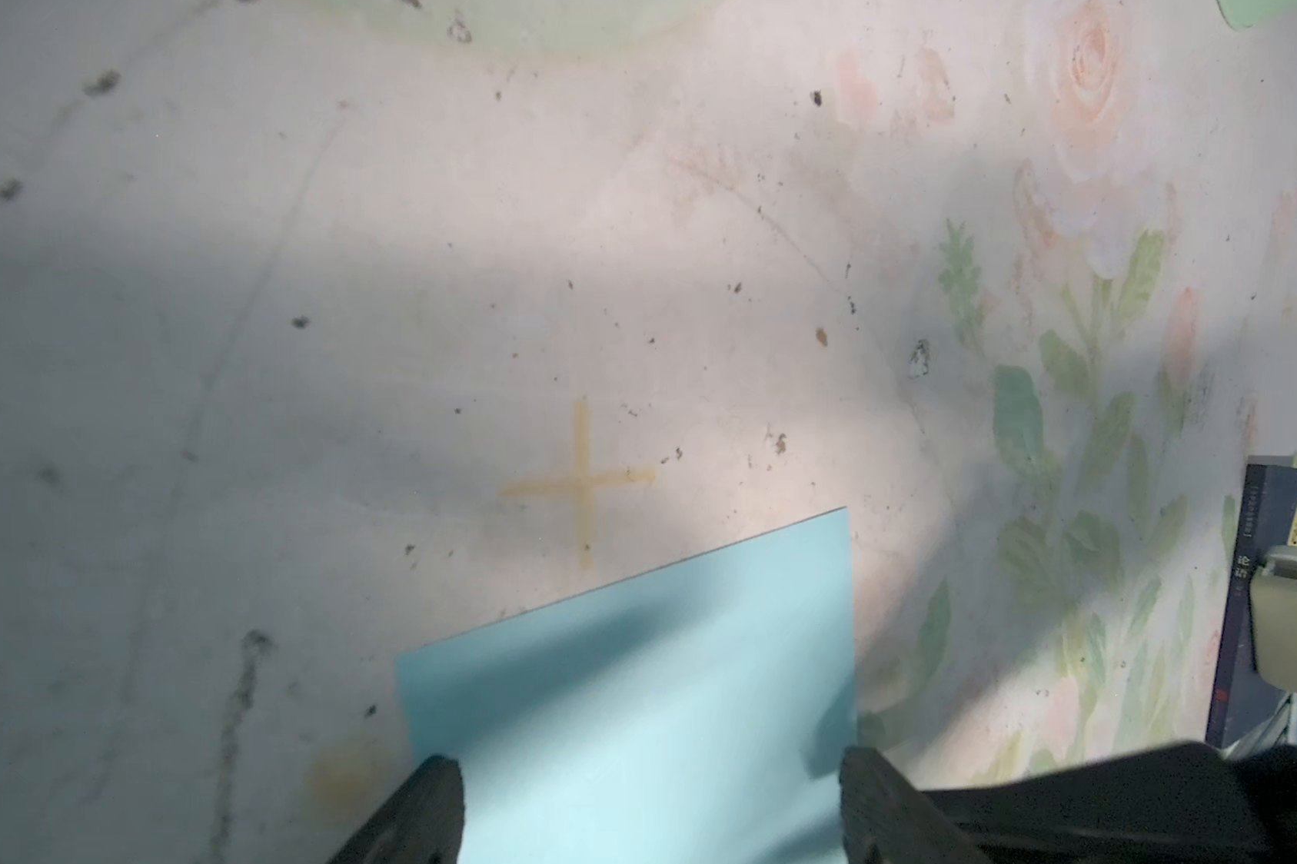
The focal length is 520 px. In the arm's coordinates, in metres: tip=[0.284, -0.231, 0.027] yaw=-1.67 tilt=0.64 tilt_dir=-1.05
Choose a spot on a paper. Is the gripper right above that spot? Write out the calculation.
Paper: pixel (629, 716)
Going straight down, the gripper lands at: (608, 709)
Gap right in the picture ~ 0.005 m
Gap up in the picture ~ -0.002 m
Picture right, in the arm's axes = (cos(yaw), sin(yaw)) = (cos(-1.67), sin(-1.67)) = (-0.099, -0.995)
Picture up, in the arm's axes = (-sin(yaw), cos(yaw)) = (0.995, -0.099)
Move = gap right * picture right + gap up * picture up = 0.005 * (-0.099, -0.995) + (-0.002) * (0.995, -0.099) = (-0.002, -0.005) m
Target = tip + move = (0.284, -0.231) + (-0.002, -0.005) = (0.282, -0.236) m
Distance to move = sqrt((-0.002)**2 + (-0.005)**2) = 0.005 m
Lined up (within 0.02 m)? 0.005 < 0.02, so yes
